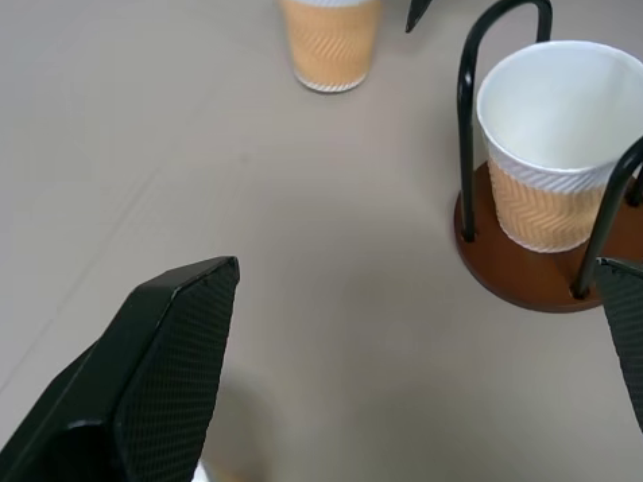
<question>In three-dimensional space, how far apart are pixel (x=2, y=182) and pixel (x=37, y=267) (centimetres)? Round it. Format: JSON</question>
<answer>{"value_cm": 10}</answer>
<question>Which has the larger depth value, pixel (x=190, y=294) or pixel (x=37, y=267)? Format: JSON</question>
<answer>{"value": "pixel (x=37, y=267)"}</answer>
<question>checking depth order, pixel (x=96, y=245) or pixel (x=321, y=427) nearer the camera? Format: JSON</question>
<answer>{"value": "pixel (x=321, y=427)"}</answer>
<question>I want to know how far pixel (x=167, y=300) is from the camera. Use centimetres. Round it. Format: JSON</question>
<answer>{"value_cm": 8}</answer>
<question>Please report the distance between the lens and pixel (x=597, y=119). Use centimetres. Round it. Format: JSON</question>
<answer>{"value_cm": 24}</answer>
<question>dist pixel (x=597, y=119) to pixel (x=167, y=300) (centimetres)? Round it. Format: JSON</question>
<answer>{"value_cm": 24}</answer>
